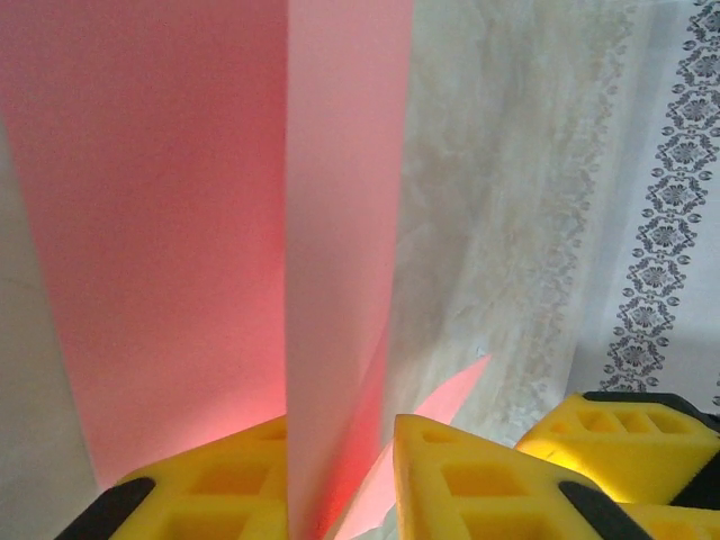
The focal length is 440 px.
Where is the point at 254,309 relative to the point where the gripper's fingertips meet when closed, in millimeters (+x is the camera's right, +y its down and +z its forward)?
(-24, -26, 12)

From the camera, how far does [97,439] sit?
0.266 ft

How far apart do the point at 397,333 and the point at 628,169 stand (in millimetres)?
646

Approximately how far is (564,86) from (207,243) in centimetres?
28.7

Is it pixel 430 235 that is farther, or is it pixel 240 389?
pixel 430 235

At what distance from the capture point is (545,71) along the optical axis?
250 millimetres

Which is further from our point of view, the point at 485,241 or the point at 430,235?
the point at 485,241

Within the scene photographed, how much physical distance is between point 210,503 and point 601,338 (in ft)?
2.394

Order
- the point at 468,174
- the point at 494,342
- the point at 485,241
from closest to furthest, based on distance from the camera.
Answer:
the point at 468,174 → the point at 485,241 → the point at 494,342

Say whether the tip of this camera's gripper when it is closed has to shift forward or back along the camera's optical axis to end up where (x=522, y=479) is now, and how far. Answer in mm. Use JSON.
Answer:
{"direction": "back", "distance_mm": 29}

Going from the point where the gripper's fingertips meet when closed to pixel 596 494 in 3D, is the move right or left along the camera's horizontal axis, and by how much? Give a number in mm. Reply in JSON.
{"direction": "right", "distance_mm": 33}

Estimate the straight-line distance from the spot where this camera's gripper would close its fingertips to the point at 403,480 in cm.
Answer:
1.7

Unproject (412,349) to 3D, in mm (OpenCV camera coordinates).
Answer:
(25, 31, 183)

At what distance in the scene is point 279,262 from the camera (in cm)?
10.9

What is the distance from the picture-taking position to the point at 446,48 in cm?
15.4

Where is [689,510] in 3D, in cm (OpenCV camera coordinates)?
(8.5, 6.0, 11.1)

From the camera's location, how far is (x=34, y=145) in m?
0.064

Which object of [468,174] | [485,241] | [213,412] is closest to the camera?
[213,412]

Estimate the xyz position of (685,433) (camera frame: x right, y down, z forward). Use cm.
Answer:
(10.4, 5.0, 13.7)

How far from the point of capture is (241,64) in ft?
0.291

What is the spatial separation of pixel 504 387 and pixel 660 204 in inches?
19.03

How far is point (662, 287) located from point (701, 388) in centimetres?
14.5

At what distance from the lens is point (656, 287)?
2.064ft

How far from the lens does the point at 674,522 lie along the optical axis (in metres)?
0.108

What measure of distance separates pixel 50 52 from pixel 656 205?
74.7cm

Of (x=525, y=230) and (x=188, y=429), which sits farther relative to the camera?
(x=525, y=230)

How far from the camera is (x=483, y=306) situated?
24.7 cm
